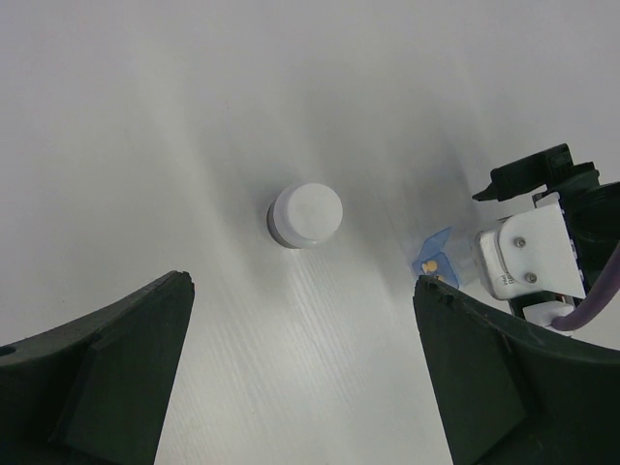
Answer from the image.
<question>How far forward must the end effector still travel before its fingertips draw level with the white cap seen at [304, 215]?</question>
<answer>0.091 m</answer>
